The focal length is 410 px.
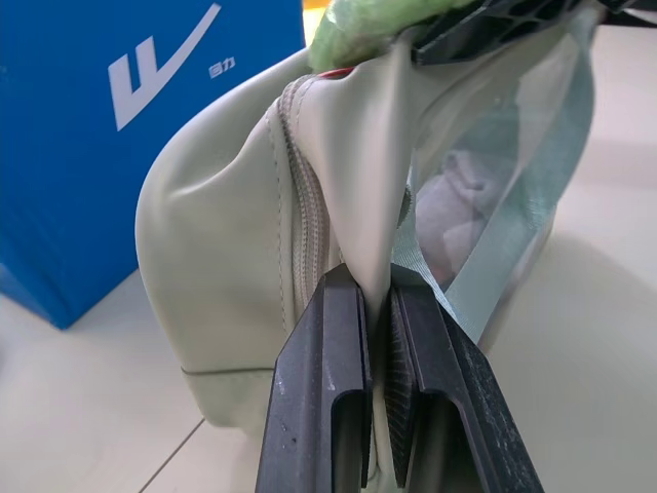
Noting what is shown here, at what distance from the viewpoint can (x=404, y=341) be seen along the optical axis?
66mm

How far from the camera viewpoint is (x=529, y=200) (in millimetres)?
181

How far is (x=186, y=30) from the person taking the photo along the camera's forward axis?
26.7cm

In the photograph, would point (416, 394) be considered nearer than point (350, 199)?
Yes

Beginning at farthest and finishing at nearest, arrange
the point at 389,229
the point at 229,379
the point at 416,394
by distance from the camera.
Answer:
1. the point at 229,379
2. the point at 389,229
3. the point at 416,394

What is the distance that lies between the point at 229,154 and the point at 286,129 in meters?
0.020

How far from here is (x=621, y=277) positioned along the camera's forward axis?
24.0cm

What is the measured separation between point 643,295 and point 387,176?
0.227 m

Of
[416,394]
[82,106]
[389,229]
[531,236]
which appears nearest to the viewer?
[416,394]

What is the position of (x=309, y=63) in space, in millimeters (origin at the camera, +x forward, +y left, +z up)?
(119, 6, 55)

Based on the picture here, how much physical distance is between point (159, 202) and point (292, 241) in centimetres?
3.8

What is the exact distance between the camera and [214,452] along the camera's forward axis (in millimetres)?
194

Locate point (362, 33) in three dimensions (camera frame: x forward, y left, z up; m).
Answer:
(0.103, -0.009, 0.055)

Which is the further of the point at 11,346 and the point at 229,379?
the point at 11,346

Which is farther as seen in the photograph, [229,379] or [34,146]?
[34,146]

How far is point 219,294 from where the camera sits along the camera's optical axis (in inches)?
4.62

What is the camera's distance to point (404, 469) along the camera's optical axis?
6.4 centimetres

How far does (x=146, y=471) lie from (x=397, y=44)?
211 millimetres

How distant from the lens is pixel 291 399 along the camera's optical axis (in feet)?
0.196

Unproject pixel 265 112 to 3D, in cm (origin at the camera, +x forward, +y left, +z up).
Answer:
(11.5, 1.8, 3.8)

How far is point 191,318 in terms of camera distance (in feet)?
0.401

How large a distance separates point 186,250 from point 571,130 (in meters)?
0.173
